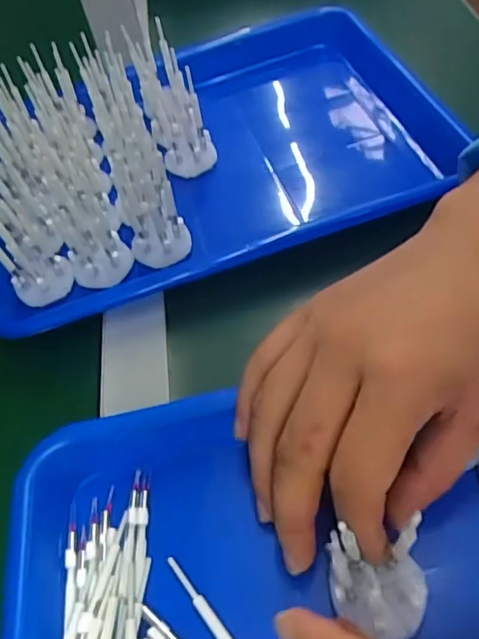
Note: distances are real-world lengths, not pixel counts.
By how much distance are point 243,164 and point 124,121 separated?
0.301 feet

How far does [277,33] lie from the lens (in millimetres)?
494

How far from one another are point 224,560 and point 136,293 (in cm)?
15.8

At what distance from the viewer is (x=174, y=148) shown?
422 millimetres

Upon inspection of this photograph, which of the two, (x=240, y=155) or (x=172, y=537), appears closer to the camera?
(x=172, y=537)

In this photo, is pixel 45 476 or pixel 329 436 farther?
pixel 45 476

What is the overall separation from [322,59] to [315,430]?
38.2 centimetres

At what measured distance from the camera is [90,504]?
0.291 metres

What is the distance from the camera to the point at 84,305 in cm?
34.6

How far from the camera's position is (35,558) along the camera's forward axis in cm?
27.2

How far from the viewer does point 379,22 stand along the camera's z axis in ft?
2.228

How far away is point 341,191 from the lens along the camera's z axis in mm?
402

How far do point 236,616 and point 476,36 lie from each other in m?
0.756

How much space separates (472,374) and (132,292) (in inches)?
7.90

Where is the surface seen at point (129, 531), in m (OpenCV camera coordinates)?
(-0.051, 0.099, 0.280)

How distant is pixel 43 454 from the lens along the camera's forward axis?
288mm

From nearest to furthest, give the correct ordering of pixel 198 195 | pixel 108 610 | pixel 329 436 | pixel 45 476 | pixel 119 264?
pixel 329 436 → pixel 108 610 → pixel 45 476 → pixel 119 264 → pixel 198 195

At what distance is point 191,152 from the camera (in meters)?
0.428

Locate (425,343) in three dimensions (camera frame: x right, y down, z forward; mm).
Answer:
(72, 9, 228)

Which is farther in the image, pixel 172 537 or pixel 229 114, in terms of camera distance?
pixel 229 114

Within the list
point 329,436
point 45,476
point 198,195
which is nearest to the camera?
point 329,436

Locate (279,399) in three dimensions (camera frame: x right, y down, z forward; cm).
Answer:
(1.7, 3.4, 25.2)

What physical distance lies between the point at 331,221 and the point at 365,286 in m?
0.101
